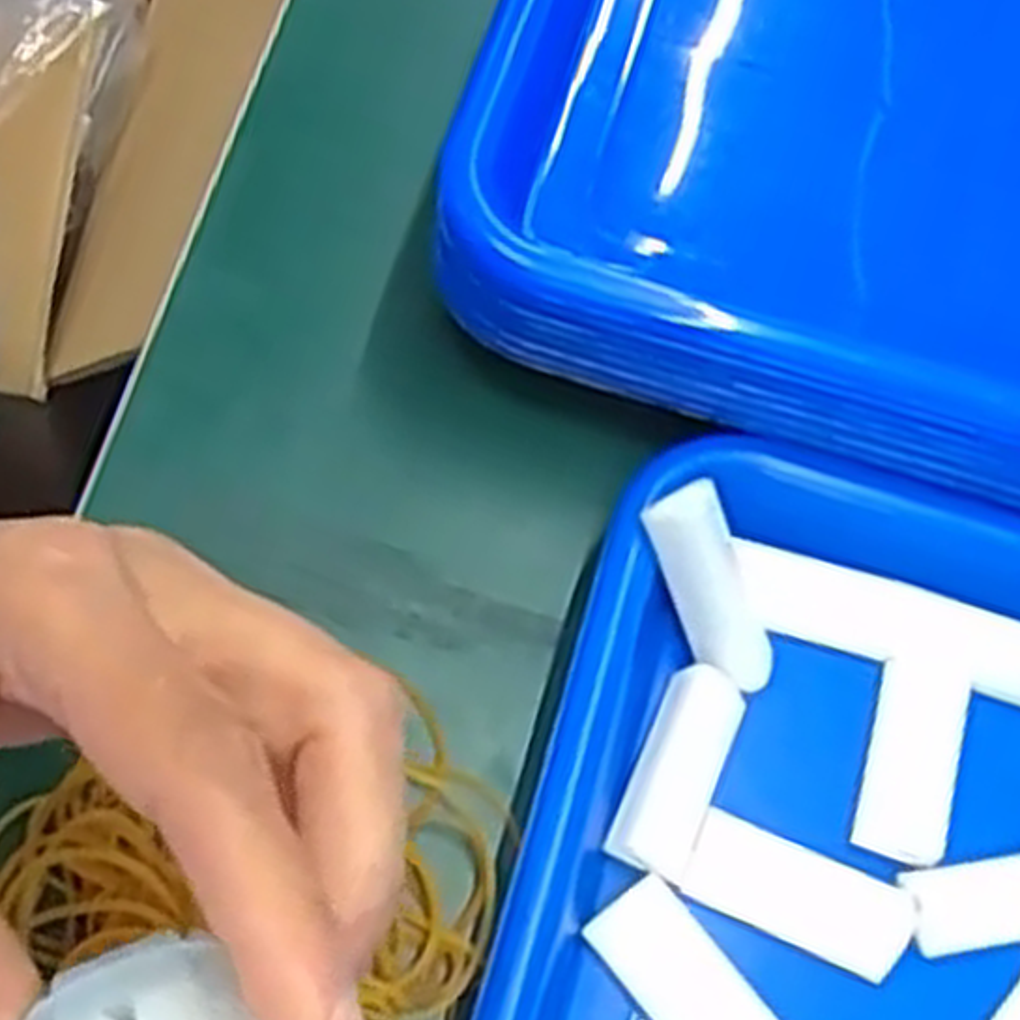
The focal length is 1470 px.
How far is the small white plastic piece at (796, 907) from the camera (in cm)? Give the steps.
Endpoints: (692, 850), (909, 946)
True span ≈ 5.2 cm
Span in the image = √((909 - 692)² + (946 - 850)²) = 237 px
Distance = focal length × true span / span in the image = 1470 × 5.2 / 237 = 32.3 cm
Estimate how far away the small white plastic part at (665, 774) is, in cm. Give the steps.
Endpoints: (717, 670), (640, 870)
True span ≈ 4.8 cm
Span in the image = √((717 - 640)² + (870 - 670)²) = 214 px
Distance = focal length × true span / span in the image = 1470 × 4.8 / 214 = 33.0 cm
